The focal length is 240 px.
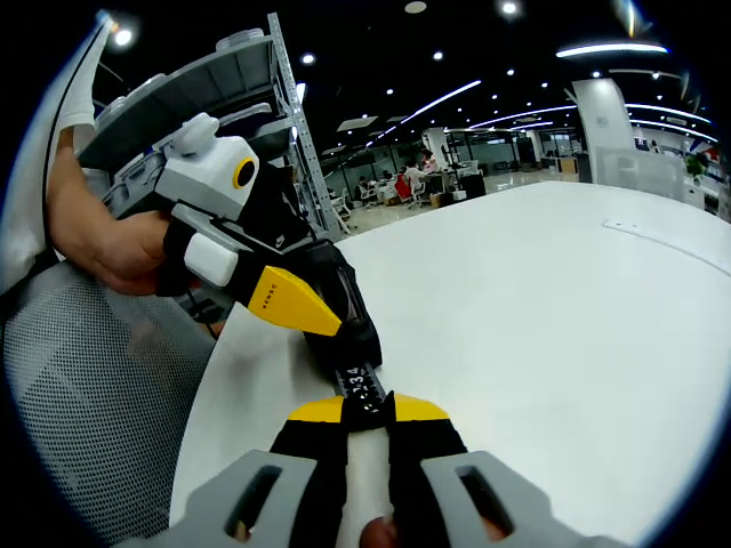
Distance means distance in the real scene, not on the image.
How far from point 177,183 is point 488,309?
25.2cm

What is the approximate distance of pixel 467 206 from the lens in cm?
56.2

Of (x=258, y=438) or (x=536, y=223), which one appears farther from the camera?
(x=536, y=223)

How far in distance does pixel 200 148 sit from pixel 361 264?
0.920 feet

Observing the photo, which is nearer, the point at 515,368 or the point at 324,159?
the point at 515,368

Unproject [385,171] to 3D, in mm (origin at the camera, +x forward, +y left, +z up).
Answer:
(5608, -398, 2801)

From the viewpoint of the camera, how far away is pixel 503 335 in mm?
148

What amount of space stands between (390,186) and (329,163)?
1714mm

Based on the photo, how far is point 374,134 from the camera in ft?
17.579

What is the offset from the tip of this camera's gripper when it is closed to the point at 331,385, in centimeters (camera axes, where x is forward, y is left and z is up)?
(2.9, 3.0, -0.8)

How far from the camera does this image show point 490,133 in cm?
483.4

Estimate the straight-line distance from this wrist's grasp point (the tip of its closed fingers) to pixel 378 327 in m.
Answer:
0.083

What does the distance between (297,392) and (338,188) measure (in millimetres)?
6111

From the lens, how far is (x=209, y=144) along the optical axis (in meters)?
0.122

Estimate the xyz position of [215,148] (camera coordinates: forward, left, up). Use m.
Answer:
(0.126, 0.110, 0.096)

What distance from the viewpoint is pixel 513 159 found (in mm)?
4927

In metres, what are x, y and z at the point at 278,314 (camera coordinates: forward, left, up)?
(0.120, 0.048, -0.016)

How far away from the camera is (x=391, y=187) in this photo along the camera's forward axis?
529.7cm

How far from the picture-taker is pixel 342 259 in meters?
0.160

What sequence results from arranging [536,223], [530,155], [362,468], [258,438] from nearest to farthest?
1. [362,468]
2. [258,438]
3. [536,223]
4. [530,155]

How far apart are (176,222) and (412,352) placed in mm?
180

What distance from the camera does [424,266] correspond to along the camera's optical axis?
295 millimetres

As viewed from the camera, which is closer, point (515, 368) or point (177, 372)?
point (515, 368)

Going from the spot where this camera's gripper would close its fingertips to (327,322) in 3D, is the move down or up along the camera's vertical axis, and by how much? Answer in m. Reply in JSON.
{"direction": "up", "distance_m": 0.040}

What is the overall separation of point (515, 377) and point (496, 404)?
0.074ft

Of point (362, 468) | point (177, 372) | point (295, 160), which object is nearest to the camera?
point (362, 468)

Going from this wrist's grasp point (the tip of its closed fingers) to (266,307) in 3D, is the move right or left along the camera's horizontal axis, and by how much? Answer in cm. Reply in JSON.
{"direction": "left", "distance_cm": 5.8}
